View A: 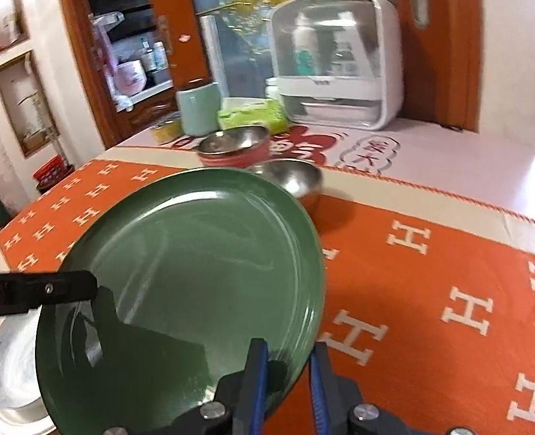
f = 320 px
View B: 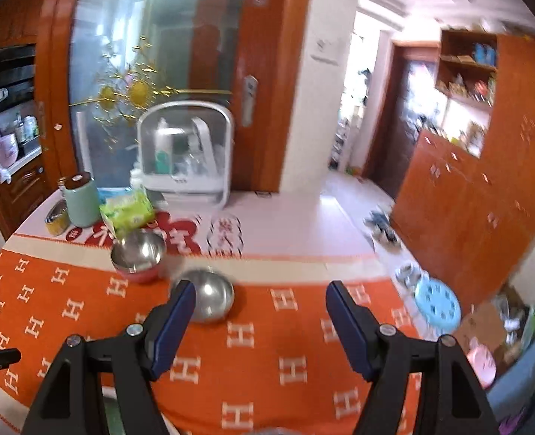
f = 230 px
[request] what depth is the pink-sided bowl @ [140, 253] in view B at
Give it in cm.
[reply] Maybe 41.6 centimetres.
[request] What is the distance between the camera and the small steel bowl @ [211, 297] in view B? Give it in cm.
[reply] Maybe 37.1 centimetres.
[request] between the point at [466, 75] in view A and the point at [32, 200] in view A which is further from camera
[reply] I think the point at [32, 200] in view A.
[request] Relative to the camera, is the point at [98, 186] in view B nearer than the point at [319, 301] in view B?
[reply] no
